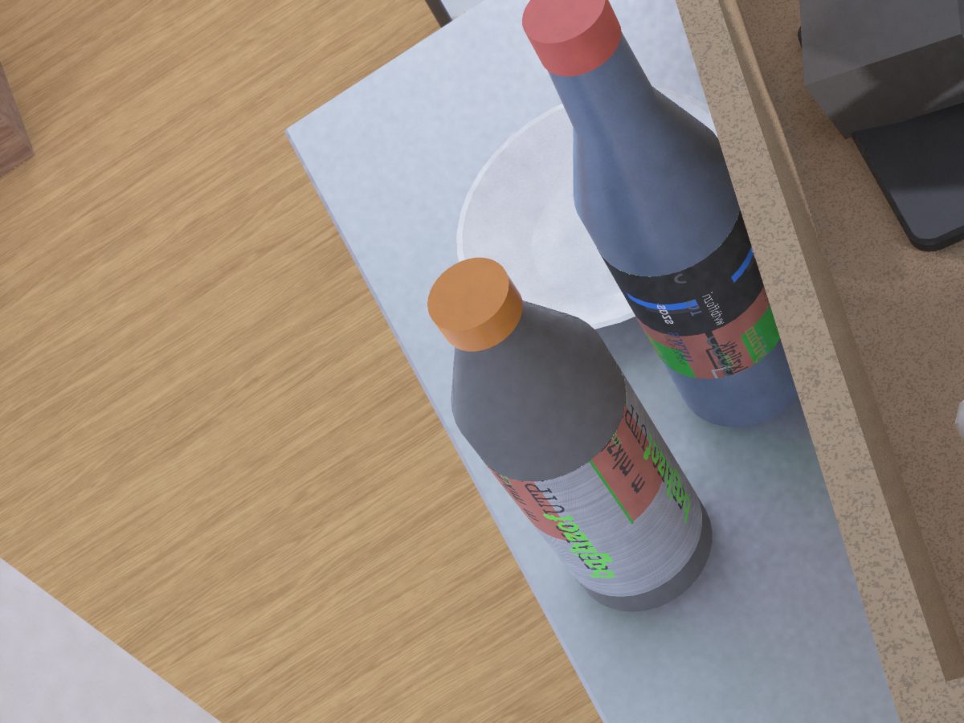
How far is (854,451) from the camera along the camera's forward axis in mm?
464

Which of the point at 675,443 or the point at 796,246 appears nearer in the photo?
the point at 796,246

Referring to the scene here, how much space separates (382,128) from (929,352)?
34.1 cm

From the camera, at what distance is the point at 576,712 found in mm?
1763

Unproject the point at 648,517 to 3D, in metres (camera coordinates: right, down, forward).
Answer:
(0.064, 0.060, 0.667)

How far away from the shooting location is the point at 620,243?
645 millimetres

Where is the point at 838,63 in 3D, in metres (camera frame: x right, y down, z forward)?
(0.156, -0.131, 0.760)

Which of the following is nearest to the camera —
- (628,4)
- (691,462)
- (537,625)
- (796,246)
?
(796,246)

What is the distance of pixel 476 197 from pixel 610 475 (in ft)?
0.816

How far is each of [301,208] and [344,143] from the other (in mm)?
1396

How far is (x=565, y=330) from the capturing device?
2.009 ft

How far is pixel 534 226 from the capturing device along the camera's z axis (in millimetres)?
847

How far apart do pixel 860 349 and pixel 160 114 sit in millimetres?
1950

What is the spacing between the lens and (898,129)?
2.570 feet

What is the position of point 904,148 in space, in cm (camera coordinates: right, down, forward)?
(18.9, -9.6, 77.7)

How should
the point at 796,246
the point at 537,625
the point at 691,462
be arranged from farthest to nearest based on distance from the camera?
the point at 537,625 → the point at 691,462 → the point at 796,246

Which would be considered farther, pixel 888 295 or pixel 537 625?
pixel 537 625

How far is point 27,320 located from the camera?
241.4 centimetres

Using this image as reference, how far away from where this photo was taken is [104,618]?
2072mm

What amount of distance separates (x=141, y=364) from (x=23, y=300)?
0.270 metres

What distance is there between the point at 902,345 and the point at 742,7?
22.8 centimetres

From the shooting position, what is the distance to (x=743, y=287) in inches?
26.65
